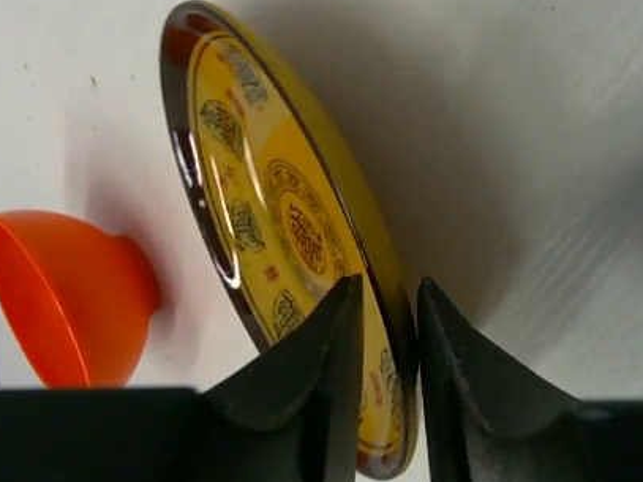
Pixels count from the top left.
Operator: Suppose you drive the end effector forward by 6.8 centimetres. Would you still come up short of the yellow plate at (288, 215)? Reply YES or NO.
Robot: NO
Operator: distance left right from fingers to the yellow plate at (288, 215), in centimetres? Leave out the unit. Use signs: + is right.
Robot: -3.4
